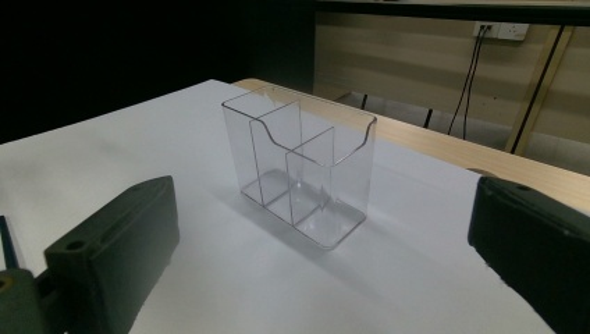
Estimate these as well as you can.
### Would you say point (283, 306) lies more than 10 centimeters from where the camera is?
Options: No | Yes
Yes

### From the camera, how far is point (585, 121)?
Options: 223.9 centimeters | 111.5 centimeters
111.5 centimeters

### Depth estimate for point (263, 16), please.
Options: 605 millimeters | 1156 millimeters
1156 millimeters

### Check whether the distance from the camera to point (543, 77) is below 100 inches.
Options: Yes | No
Yes

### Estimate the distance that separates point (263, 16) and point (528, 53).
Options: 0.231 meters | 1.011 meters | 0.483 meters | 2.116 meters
1.011 meters

